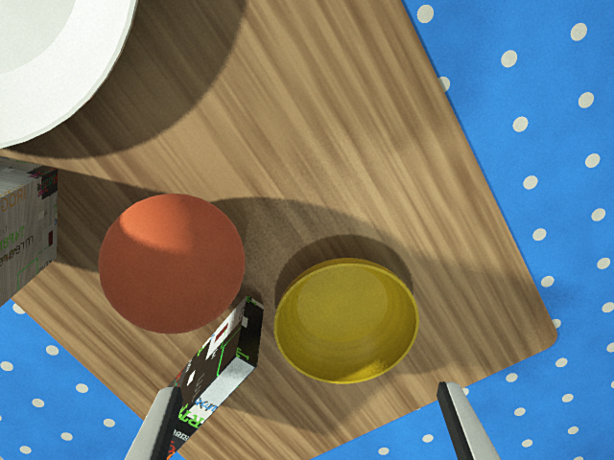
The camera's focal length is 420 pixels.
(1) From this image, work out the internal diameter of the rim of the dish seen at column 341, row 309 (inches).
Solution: 3.0 inches
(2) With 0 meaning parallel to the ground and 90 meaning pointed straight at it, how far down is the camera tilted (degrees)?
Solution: 67°
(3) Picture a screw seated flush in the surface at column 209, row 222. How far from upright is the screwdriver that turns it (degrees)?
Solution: 75°
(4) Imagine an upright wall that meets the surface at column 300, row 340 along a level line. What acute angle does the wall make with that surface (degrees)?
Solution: 38°
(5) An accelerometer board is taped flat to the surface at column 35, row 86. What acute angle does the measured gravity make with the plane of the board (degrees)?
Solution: 69°
